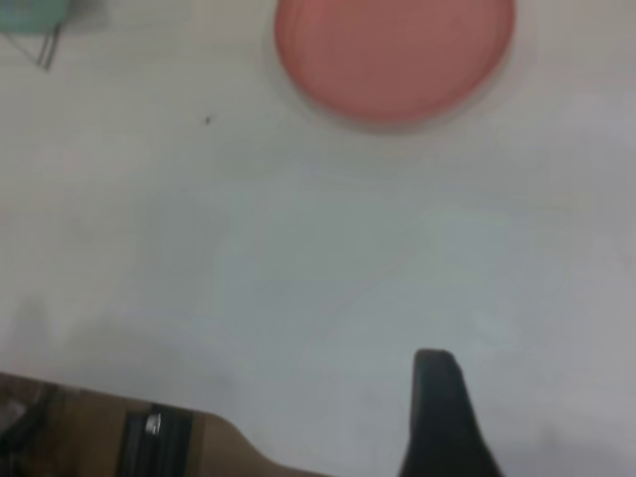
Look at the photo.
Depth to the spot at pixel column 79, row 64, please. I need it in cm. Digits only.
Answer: 57.9
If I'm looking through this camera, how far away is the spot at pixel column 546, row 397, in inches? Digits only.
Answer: 16.1
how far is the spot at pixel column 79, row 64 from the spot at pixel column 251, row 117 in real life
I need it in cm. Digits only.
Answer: 18.7
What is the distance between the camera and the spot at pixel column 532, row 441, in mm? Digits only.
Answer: 403
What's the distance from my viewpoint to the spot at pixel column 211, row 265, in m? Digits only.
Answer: 0.487
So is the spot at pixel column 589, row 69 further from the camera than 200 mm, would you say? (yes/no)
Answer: yes
